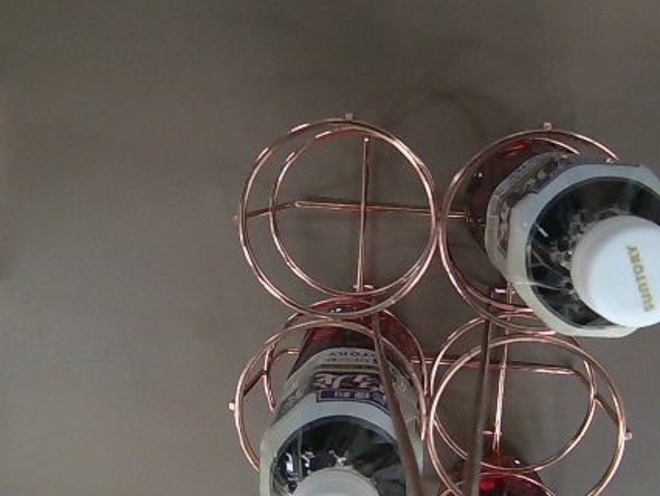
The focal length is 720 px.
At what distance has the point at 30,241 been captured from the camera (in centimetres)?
47.2

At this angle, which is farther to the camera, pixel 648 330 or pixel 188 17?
pixel 188 17

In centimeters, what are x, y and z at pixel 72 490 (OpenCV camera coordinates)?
(-17.1, 16.2, 48.6)

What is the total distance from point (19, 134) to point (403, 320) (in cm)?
26.3

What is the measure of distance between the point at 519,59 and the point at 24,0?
296 mm

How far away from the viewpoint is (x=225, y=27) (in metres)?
0.432

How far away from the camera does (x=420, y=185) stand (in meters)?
0.419

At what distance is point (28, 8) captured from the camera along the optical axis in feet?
1.493

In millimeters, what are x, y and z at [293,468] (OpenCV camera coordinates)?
(-12, 74, 241)

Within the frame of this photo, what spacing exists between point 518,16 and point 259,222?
0.189m

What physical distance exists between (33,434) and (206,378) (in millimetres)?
128

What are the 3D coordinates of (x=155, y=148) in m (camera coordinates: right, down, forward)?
(-0.105, -0.060, 0.449)

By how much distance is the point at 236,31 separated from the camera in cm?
43.1

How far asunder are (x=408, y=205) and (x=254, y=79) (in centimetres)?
11.6

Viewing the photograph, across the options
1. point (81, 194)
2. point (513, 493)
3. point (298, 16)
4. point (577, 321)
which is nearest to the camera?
point (577, 321)

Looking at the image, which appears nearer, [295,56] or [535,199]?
[535,199]

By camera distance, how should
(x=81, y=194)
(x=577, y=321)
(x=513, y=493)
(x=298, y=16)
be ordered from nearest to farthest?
(x=577, y=321)
(x=513, y=493)
(x=298, y=16)
(x=81, y=194)

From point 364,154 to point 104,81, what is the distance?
0.537 feet

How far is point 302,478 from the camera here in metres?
0.234

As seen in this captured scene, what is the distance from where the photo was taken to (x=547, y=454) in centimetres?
42.1

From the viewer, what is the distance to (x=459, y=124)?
41.1cm

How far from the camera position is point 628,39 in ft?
1.274

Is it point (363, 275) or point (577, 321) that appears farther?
point (363, 275)
